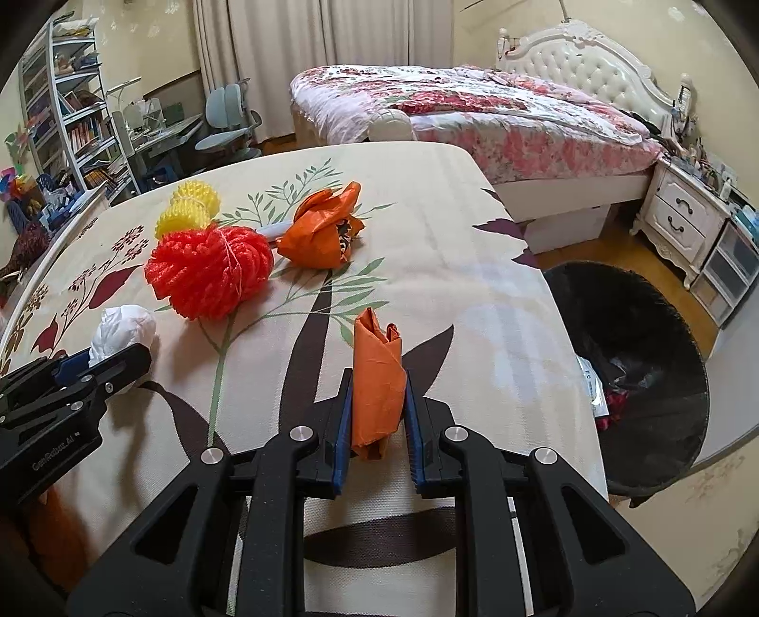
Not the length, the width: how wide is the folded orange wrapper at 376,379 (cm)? approx. 1.9cm
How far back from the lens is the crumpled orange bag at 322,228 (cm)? approx. 17.3cm
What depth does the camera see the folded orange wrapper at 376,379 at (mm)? approx. 101mm
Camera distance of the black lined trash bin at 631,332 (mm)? approx. 285mm
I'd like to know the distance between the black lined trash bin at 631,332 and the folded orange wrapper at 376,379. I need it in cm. approx. 38.5cm
